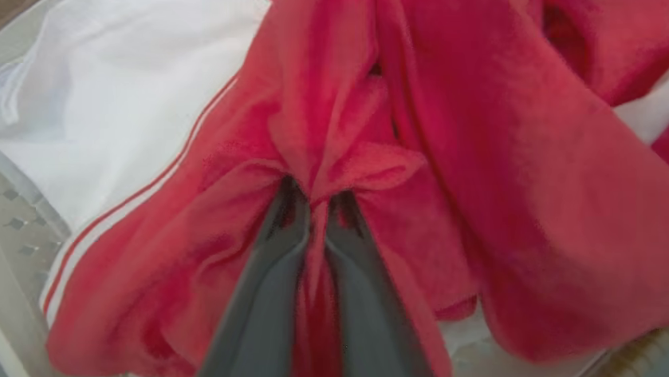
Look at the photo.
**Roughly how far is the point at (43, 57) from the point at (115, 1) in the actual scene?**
1.4 inches

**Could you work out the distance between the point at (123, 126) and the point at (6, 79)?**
1.8 inches

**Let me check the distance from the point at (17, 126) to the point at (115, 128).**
1.5 inches

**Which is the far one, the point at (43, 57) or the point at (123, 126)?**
The point at (123, 126)

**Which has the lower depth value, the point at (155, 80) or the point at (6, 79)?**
The point at (6, 79)

